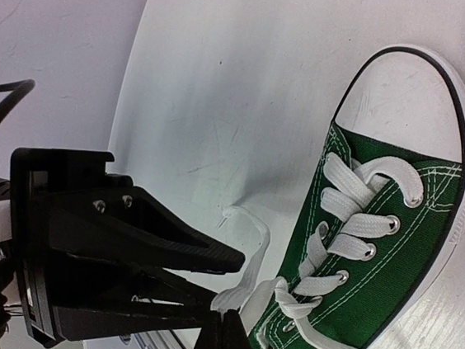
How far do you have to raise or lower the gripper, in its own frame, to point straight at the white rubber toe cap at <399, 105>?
6.7 cm up
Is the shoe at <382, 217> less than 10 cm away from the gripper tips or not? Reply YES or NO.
YES
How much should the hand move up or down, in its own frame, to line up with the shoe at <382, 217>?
2.1 cm up
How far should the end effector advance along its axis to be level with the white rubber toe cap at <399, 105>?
5.3 cm
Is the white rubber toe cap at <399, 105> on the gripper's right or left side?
right
